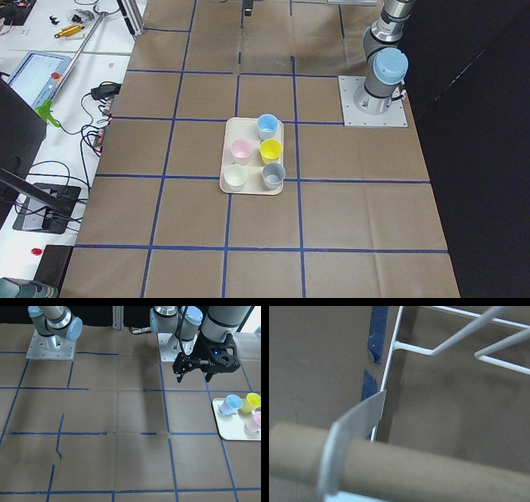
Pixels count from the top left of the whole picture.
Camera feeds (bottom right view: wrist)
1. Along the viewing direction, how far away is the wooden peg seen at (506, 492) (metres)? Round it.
Depth: 0.09 metres.
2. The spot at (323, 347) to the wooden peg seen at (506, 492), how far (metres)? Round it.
0.20 metres
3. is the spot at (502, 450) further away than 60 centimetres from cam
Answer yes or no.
no
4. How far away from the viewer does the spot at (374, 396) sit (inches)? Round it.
Estimated at 10 inches.
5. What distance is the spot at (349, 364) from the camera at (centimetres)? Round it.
It's about 26 centimetres away.
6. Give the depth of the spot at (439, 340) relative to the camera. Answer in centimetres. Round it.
Close to 26 centimetres.
